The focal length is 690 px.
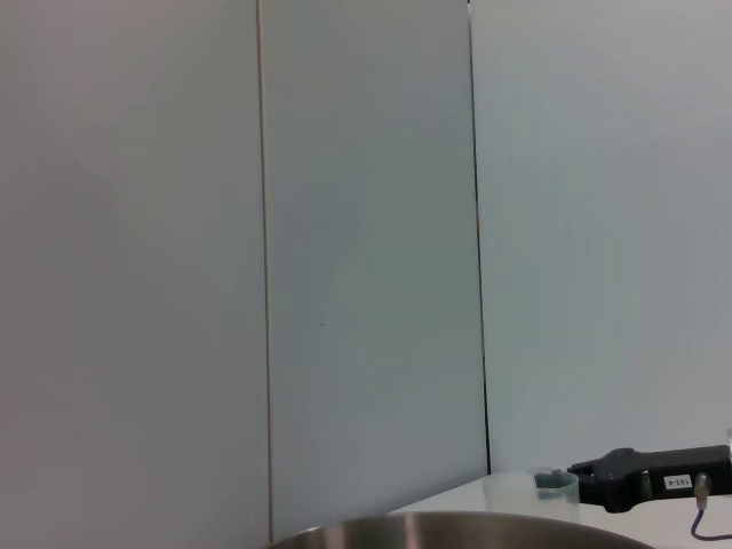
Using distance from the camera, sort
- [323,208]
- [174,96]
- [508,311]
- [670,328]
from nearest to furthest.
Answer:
[174,96]
[323,208]
[670,328]
[508,311]

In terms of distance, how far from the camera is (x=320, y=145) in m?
0.744

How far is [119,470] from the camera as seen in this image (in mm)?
539

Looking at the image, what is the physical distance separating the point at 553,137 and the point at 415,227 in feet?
0.743

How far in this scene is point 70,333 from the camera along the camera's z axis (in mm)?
517

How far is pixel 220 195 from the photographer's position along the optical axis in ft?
2.079

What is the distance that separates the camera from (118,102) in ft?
1.842

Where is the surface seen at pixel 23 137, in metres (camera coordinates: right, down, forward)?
(-0.238, -0.100, 0.502)

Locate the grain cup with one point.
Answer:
(523,493)

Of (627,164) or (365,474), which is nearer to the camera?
(365,474)

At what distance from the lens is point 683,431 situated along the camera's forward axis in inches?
31.73

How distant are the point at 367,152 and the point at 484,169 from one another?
0.240 metres

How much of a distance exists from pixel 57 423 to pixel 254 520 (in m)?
0.211

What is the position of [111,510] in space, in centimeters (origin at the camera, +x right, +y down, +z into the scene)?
(-18.6, 17.6, 53.1)

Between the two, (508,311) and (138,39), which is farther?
(508,311)

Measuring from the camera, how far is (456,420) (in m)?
0.898

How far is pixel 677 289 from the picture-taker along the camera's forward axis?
815 mm

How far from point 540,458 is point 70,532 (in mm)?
600
